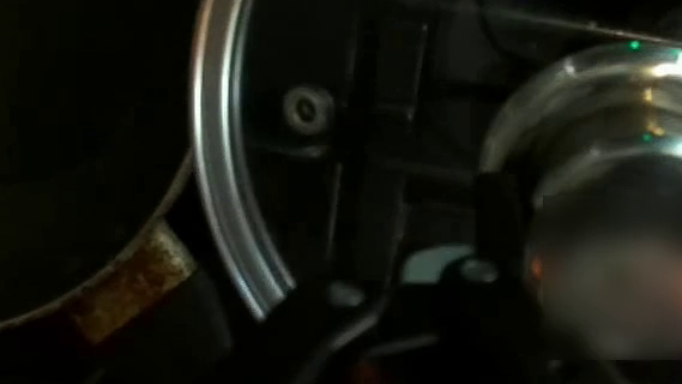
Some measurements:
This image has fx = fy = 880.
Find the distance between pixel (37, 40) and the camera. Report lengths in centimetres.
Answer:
27.2cm.
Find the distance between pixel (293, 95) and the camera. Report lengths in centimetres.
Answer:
21.0cm.
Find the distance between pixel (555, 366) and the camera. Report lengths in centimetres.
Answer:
9.6cm.
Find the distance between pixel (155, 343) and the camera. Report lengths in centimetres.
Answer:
25.5cm.
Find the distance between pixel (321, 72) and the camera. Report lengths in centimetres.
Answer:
20.7cm.
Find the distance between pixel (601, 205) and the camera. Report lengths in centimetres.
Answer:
14.4cm.
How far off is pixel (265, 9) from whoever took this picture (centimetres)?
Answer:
19.8cm.
